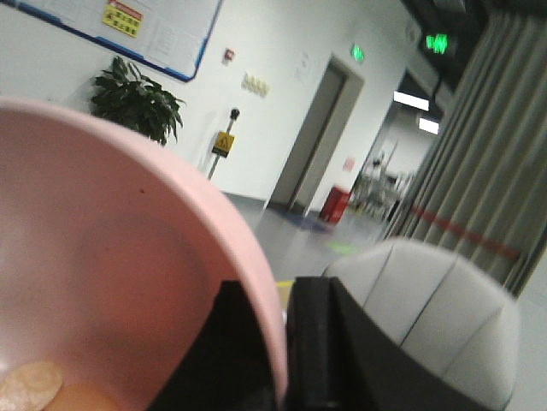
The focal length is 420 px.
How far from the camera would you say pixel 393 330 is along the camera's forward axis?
1.00 meters

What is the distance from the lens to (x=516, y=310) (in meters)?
0.92

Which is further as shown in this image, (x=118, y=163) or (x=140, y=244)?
(x=140, y=244)

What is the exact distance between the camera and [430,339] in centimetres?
95.9

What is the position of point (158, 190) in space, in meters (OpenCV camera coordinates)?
(-0.037, -0.002, 0.131)

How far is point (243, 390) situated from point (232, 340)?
0.56 inches

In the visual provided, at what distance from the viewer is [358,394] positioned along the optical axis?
7.5cm

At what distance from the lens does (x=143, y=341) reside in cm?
15.7

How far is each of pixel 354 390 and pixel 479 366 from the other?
0.93 metres

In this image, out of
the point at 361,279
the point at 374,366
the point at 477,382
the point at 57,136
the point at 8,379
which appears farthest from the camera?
the point at 361,279

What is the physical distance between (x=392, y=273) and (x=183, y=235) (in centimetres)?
94.8

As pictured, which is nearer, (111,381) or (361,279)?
(111,381)

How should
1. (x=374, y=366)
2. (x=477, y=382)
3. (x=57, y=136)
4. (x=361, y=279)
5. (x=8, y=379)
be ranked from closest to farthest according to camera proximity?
1. (x=374, y=366)
2. (x=57, y=136)
3. (x=8, y=379)
4. (x=477, y=382)
5. (x=361, y=279)

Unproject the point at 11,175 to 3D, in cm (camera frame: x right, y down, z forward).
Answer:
(-8.1, -0.6, 12.8)

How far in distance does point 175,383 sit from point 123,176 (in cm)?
7.4

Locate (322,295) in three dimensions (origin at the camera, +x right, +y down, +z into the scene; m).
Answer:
(0.012, 0.025, 0.106)

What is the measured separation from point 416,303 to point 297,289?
38.34 inches

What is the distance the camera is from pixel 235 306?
0.10 m

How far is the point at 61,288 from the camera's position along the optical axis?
0.15m

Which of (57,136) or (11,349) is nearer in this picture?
(57,136)

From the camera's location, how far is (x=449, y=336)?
0.94 meters

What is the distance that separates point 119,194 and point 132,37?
282.9cm

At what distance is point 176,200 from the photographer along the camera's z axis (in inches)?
5.10
